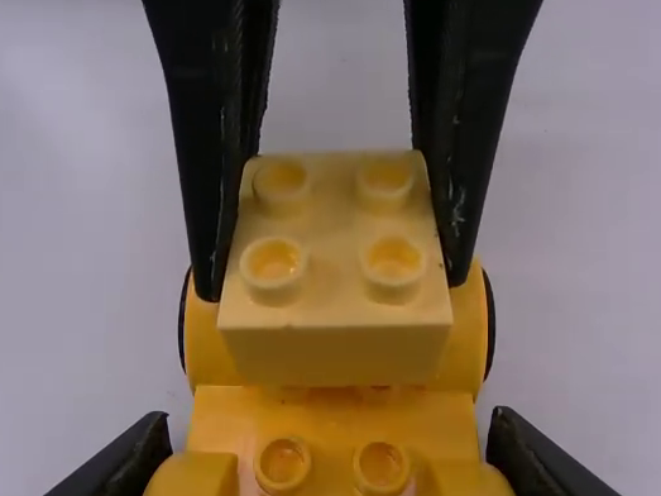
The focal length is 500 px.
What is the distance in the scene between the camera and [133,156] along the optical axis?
15.5 centimetres

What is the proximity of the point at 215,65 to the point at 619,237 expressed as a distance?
11.8 cm

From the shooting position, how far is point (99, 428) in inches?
4.10

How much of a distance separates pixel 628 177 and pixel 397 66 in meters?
0.087

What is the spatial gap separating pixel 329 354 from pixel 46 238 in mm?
102

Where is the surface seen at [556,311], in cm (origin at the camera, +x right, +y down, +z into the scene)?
(5.5, 1.6, 12.0)

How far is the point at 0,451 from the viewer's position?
0.333 ft

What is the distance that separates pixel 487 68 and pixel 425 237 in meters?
0.025

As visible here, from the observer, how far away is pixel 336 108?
169 millimetres

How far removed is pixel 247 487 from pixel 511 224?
0.097m

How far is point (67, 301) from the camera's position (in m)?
0.124

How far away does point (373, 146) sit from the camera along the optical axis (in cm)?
15.7

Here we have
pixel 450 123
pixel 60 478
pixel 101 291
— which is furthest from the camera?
pixel 101 291

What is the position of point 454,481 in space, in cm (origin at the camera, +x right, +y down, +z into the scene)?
(1.8, 3.4, 7.2)

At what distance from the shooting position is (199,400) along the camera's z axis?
0.088 meters

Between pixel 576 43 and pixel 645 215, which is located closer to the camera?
pixel 645 215

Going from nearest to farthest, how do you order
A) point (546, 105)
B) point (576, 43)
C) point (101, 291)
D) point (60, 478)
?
point (60, 478) < point (101, 291) < point (546, 105) < point (576, 43)

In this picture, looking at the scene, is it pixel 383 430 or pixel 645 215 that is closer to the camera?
pixel 383 430

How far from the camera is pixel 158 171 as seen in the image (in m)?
0.150

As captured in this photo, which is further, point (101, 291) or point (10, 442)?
point (101, 291)

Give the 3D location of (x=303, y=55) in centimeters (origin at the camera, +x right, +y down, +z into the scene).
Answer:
(-1.0, -7.3, 18.9)

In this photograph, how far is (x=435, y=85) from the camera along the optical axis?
9.1cm

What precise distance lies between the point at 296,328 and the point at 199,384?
0.032m
